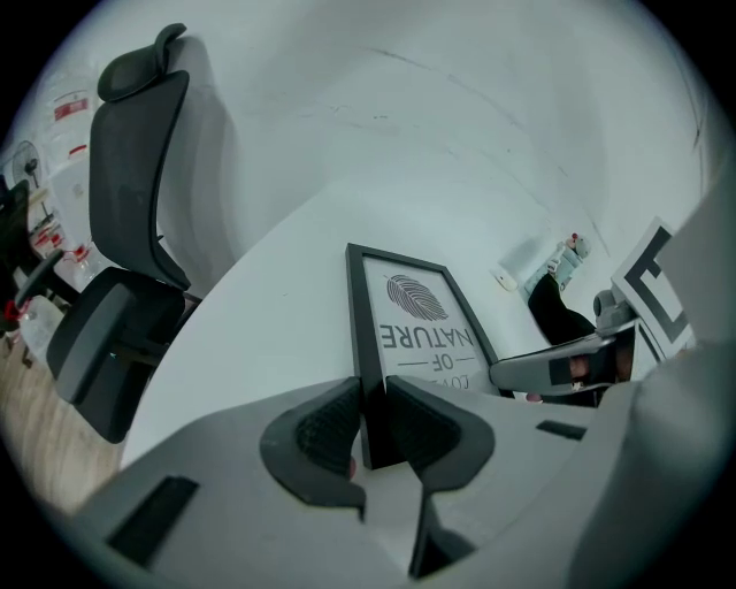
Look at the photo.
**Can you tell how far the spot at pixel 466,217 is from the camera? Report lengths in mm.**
The depth is 376mm.

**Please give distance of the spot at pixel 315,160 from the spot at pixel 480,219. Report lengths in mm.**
I'd say 411mm.

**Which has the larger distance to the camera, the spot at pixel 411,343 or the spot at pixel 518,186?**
The spot at pixel 518,186 is the farther one.

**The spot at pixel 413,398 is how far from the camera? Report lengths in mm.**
79mm from the camera.

